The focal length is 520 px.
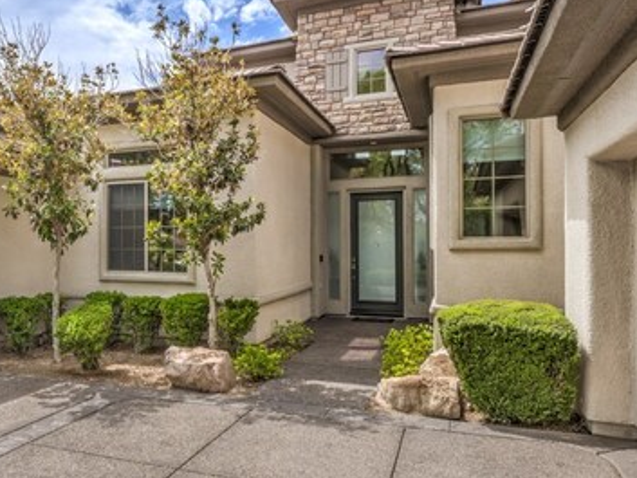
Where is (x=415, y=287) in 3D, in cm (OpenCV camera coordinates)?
(187, 100, 1124)

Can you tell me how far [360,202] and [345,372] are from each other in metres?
5.18

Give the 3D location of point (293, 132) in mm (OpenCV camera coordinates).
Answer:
(-535, -1964, 9796)

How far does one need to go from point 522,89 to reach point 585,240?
55.5 inches

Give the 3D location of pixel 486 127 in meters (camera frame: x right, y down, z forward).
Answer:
(2.05, -1.42, 7.25)

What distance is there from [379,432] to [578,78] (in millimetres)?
3375

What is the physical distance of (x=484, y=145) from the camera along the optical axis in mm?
7255

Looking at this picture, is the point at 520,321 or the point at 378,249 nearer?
the point at 520,321

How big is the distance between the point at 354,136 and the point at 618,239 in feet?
22.5

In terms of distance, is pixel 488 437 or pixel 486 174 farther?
pixel 486 174

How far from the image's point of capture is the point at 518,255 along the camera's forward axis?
7084 millimetres

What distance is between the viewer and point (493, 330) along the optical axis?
5.15 meters

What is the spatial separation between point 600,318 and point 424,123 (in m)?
5.50

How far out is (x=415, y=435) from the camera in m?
4.85

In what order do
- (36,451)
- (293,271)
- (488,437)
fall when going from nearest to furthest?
(36,451) → (488,437) → (293,271)

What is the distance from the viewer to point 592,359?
16.2 feet

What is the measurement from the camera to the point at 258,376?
650 cm

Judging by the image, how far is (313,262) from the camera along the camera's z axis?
10.9 meters

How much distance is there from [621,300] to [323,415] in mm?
2755

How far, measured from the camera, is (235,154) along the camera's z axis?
6824mm

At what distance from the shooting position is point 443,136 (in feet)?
24.0

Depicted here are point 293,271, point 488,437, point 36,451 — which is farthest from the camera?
point 293,271
